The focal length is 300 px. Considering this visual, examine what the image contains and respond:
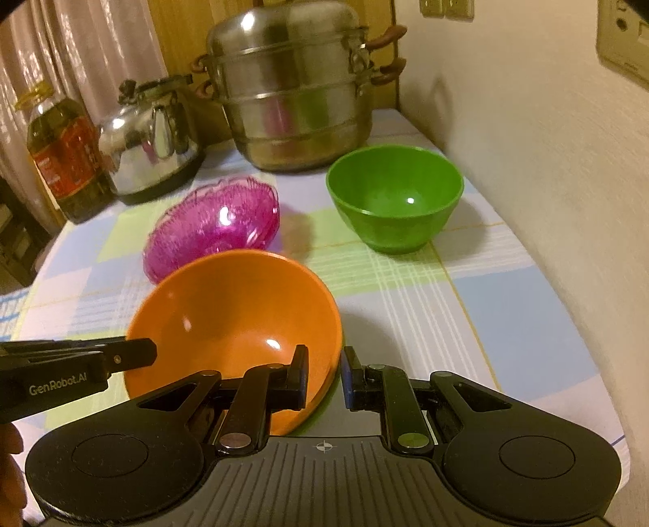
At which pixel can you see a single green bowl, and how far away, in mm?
(395,199), 369 mm

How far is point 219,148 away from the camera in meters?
0.62

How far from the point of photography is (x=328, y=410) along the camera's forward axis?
0.24m

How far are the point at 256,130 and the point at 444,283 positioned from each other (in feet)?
1.17

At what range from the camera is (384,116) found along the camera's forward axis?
2.006ft

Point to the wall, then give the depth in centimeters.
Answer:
(547, 161), 24.4 centimeters

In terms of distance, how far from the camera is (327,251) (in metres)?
0.36

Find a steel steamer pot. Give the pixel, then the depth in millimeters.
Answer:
[292,89], 367 millimeters

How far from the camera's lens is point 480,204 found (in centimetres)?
37.7

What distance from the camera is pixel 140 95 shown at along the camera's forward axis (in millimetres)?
394

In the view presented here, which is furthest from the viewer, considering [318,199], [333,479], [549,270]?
[318,199]

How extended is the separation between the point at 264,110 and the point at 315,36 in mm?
137

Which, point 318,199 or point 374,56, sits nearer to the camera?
point 318,199

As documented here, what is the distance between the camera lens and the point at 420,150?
33.6 cm

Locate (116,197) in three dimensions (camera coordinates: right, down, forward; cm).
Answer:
(-48.1, -19.3, 56.9)

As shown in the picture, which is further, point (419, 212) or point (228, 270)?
point (419, 212)

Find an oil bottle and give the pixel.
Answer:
(65, 158)

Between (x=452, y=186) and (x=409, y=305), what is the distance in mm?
140

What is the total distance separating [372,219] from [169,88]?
482mm

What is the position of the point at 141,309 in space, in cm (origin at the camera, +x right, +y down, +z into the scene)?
(-11.9, 1.9, 17.3)

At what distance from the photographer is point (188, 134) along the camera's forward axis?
515 mm
